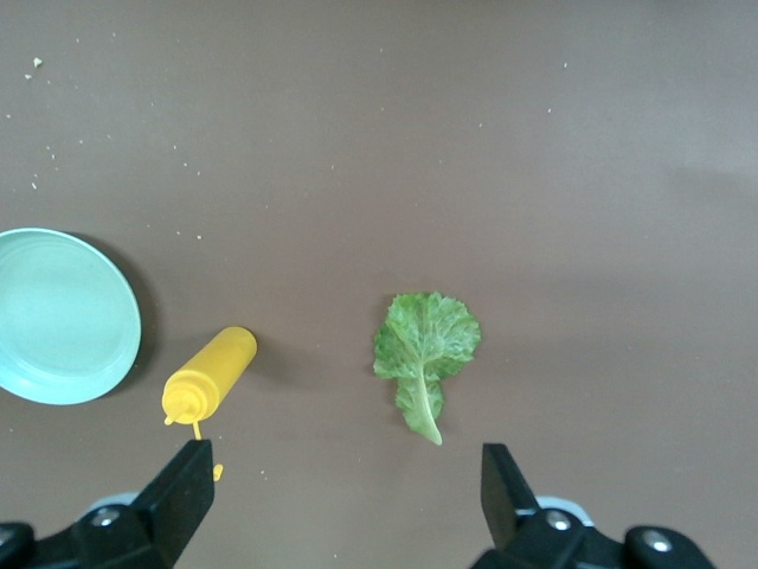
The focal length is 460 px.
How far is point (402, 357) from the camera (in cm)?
51.5
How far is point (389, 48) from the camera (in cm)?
45.8
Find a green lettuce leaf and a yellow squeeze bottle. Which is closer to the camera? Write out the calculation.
Green lettuce leaf: at (425, 344), depth ~ 50.6 cm
Yellow squeeze bottle: at (212, 376), depth ~ 38.9 cm
Comparison: 38.9 < 50.6
Closer to the camera: yellow squeeze bottle
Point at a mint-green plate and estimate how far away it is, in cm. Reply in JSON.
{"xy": [60, 314], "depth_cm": 51.2}
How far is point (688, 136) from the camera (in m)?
0.48
